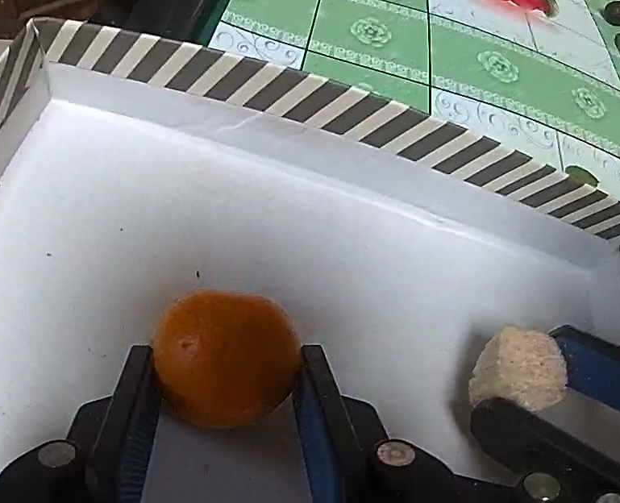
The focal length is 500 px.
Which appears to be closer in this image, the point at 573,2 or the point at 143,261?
the point at 143,261

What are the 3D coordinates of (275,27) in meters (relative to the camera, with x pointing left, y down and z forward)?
(0.013, -0.101, 0.210)

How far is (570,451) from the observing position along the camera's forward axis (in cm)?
9.6

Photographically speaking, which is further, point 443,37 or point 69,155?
point 443,37

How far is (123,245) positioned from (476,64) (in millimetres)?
189

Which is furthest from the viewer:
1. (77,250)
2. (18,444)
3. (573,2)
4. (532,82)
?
(573,2)

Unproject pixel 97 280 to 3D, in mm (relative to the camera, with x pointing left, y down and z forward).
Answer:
(59, 8, 130)

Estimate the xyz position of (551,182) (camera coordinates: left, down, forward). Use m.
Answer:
(-0.081, -0.021, 0.149)

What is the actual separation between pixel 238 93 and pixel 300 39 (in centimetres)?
8.3

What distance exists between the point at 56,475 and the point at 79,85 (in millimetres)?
128

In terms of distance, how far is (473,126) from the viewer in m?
0.205

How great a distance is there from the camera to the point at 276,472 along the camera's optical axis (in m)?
0.120

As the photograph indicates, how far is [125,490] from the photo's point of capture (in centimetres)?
7.6

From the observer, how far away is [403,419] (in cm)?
13.5

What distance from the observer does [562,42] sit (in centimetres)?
25.9

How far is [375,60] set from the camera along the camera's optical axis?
21.4 centimetres

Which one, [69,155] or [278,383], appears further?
[69,155]

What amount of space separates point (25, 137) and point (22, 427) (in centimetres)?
9.5

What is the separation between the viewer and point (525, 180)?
0.152 meters

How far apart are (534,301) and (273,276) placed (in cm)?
9.3

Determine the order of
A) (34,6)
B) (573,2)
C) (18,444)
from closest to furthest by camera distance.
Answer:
1. (18,444)
2. (573,2)
3. (34,6)

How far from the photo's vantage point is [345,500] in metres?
0.075
